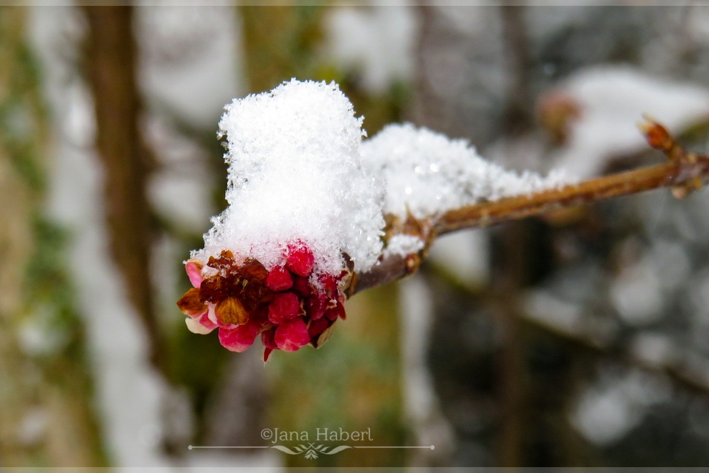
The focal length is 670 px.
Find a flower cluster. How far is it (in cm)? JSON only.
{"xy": [263, 301], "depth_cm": 10.8}
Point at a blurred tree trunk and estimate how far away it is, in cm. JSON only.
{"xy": [9, 238], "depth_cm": 30.1}
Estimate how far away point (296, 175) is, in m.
0.115
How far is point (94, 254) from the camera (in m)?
0.322
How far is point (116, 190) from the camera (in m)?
0.337
